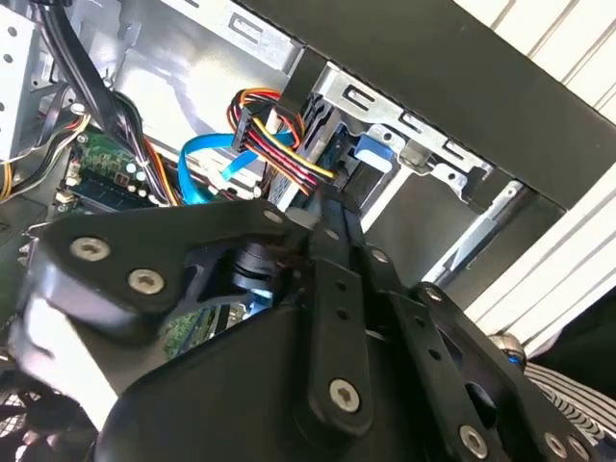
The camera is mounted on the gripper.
How distant is the surface at 548,82 from the surface at 74,251? Report lengths in cm. Roughly is fine. Return JSON.
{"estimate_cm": 16}

nearer the camera? the surface at 525,285 or the surface at 593,95
Return JSON.
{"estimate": "surface at 593,95"}

What is the depth separation between the surface at 111,20 and the surface at 227,70, the farther of the two? Report lengths in cm. Roughly is fine. Return JSON.
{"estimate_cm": 7}

What is the Euclidean distance between the surface at 342,207 and the surface at 111,20? Report lengths in cm. Roughly is fine. Return JSON.
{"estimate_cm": 19}

How far does the camera sit from the surface at 342,207? Report lengths in cm. Roughly is fine. Return JSON.
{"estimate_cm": 15}

Check whether the distance from the camera to the surface at 74,251 exceeds 10 cm. Return JSON.
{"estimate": false}

